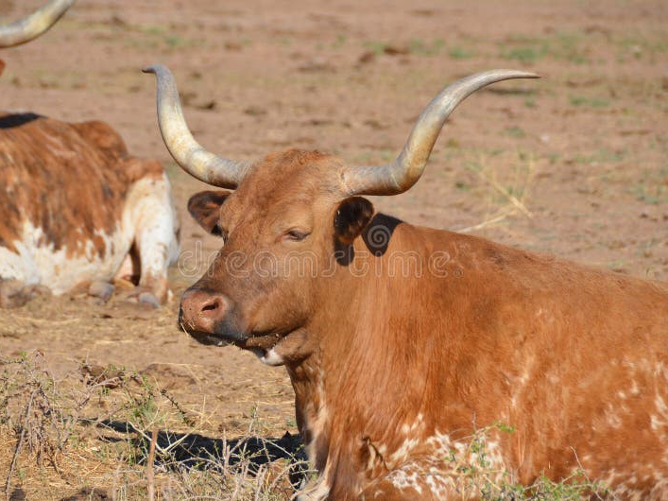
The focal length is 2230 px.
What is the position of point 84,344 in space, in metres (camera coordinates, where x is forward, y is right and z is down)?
(15.99, -1.79, 0.68)

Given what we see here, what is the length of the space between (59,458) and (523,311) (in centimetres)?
273

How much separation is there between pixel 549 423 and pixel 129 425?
3.36m

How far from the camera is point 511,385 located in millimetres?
9911

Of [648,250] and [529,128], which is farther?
[529,128]

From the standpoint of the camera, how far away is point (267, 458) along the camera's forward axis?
11.0 metres

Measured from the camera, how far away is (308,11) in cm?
5609

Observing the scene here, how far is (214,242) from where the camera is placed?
21.4 meters

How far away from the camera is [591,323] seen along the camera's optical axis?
10.3 m

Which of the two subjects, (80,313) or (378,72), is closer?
(80,313)

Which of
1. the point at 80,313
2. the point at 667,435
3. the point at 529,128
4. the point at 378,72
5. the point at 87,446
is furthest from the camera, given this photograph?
the point at 378,72

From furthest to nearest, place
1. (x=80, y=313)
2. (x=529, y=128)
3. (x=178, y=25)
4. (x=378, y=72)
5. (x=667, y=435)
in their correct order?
(x=178, y=25)
(x=378, y=72)
(x=529, y=128)
(x=80, y=313)
(x=667, y=435)

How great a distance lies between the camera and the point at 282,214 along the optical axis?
9850 millimetres

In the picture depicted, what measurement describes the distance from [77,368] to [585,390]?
5451 millimetres

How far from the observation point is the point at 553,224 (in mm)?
21779

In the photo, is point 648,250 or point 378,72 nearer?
point 648,250

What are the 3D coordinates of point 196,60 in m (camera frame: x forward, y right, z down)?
(41.05, -2.53, -3.51)

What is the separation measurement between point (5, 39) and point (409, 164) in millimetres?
11612

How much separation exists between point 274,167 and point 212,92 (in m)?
25.1

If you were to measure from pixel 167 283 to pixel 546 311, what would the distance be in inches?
365

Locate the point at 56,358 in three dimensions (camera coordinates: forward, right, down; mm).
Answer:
(15114, -1887, 735)

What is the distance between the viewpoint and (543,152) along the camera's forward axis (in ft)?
89.7

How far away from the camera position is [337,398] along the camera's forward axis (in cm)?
1022
